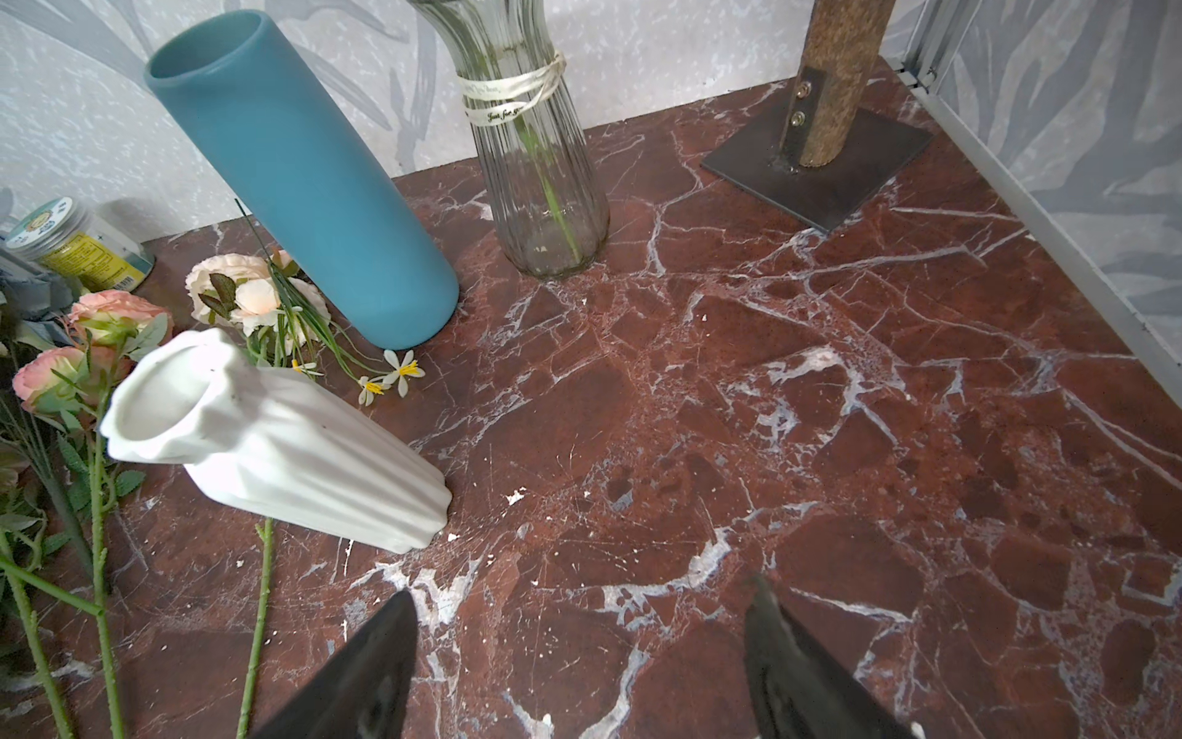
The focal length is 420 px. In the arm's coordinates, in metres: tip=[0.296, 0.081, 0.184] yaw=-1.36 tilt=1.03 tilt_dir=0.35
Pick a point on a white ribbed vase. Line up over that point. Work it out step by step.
White ribbed vase: pixel (274, 441)
Spot straight below the gripper: (647, 633)
Error right in the picture ~ -0.136 m
Error up in the picture ~ 0.060 m
Picture right, in the arm's axes = (cos(yaw), sin(yaw)) = (cos(-1.36), sin(-1.36)) = (0.209, -0.978)
Picture up, in the arm's axes = (-sin(yaw), cos(yaw)) = (0.978, 0.209)
Move = error right * picture right + error up * picture up = -0.136 * (0.209, -0.978) + 0.060 * (0.978, 0.209) = (0.030, 0.146) m
New position = tip + move = (0.296, 0.081) + (0.030, 0.146) = (0.326, 0.227) m
Length of the move = sqrt(0.030**2 + 0.146**2) = 0.149 m
Already lined up (within 0.02 m)? 0.149 >= 0.02, so no
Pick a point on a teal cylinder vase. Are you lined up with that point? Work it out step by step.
Teal cylinder vase: pixel (301, 180)
Spot straight below the gripper: (647, 633)
Error right in the picture ~ -0.176 m
Error up in the picture ~ 0.216 m
Picture right, in the arm's axes = (cos(yaw), sin(yaw)) = (cos(-1.36), sin(-1.36)) = (0.209, -0.978)
Picture up, in the arm's axes = (-sin(yaw), cos(yaw)) = (0.978, 0.209)
Move = error right * picture right + error up * picture up = -0.176 * (0.209, -0.978) + 0.216 * (0.978, 0.209) = (0.174, 0.217) m
New position = tip + move = (0.296, 0.081) + (0.174, 0.217) = (0.470, 0.298) m
Length of the move = sqrt(0.174**2 + 0.217**2) = 0.278 m
Lined up (within 0.02 m)? 0.278 >= 0.02, so no
